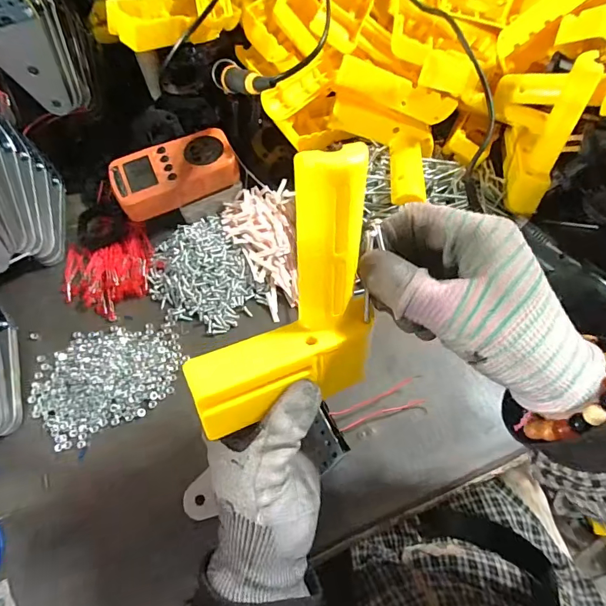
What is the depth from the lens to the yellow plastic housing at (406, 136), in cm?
39.1
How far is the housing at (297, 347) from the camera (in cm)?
22.3
